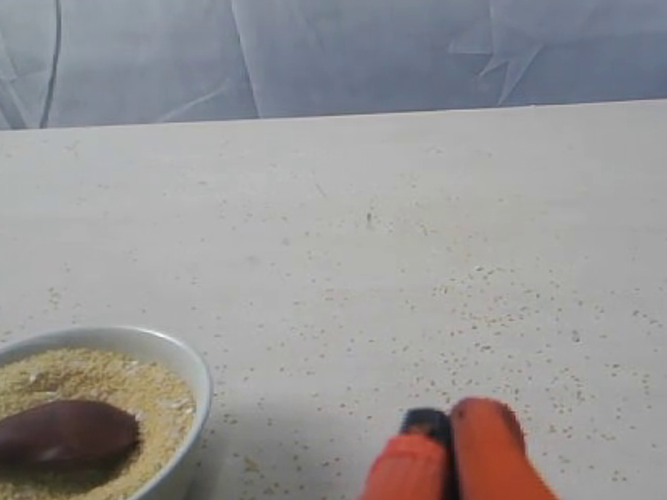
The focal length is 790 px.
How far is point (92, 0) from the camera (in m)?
0.723
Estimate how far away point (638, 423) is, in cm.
36.5
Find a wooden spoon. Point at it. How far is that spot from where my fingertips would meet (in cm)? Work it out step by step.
Where the fingertips would meet: at (454, 478), depth ≈ 12.0 cm
Wooden spoon: at (62, 433), depth ≈ 31.3 cm
Ahead = object depth - fingertip depth = 31.3 - 12.0 = 19.3 cm
Right of the fingertips ≈ -15.1 cm
Down from the fingertips ≈ 3.6 cm
Distance = √(ahead² + right² + down²) = √(19.3² + (-15.1)² + 3.6²) = 24.8 cm
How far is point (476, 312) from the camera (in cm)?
43.8
